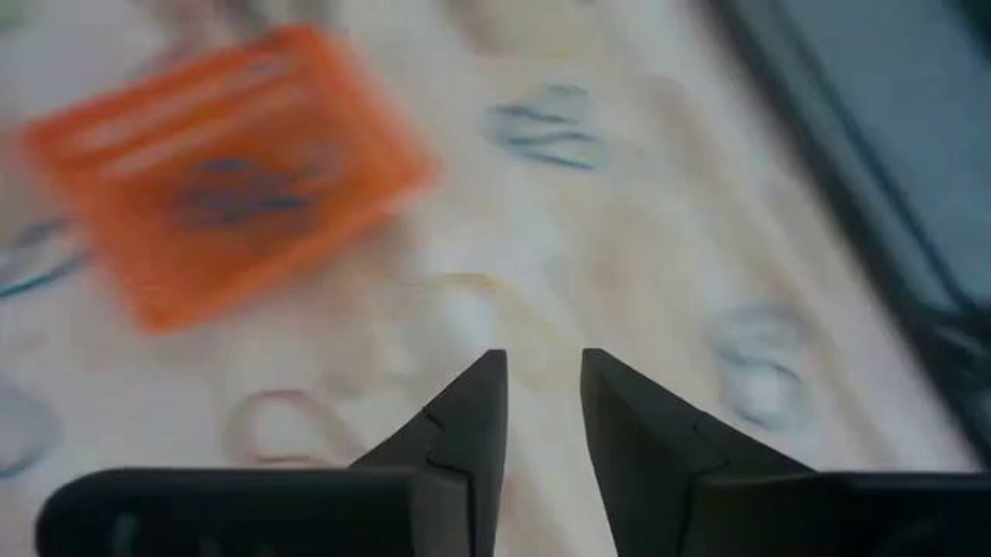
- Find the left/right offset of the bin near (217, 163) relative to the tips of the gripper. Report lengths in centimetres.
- 17.6 centimetres to the left.
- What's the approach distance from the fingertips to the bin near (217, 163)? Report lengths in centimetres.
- 20.3 centimetres.
